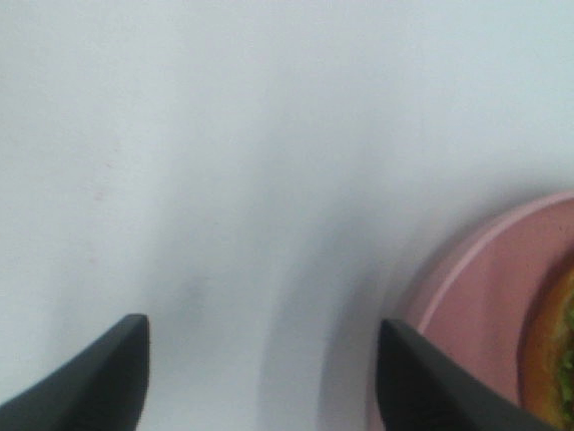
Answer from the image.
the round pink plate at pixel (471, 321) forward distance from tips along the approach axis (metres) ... 0.06
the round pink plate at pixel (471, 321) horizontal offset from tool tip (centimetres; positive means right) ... 8
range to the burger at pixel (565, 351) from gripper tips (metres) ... 0.13
